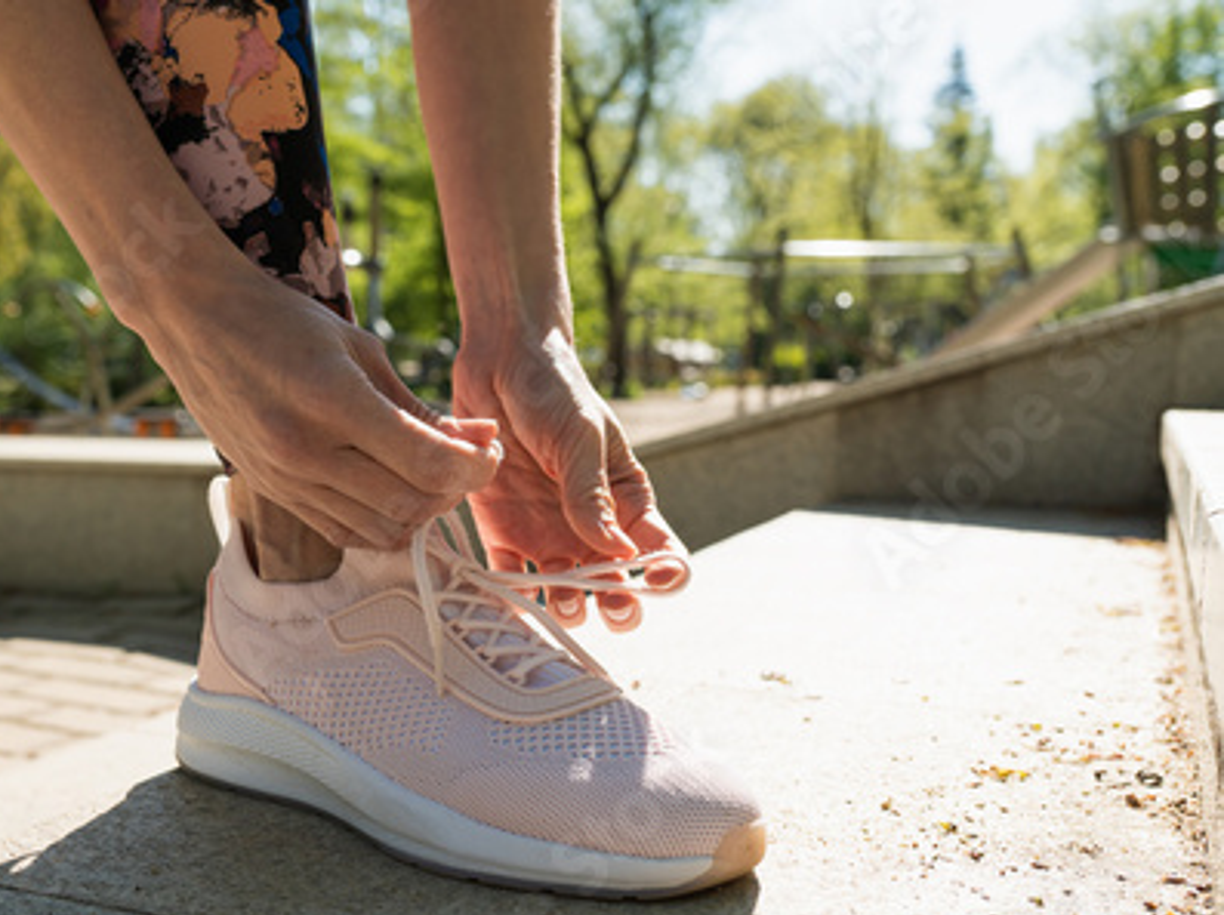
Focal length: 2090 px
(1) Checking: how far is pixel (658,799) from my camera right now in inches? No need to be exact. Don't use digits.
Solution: thirty-three inches
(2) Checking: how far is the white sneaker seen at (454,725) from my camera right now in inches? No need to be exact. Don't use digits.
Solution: thirty-five inches
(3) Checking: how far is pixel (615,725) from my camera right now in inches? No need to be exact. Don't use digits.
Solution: thirty-five inches
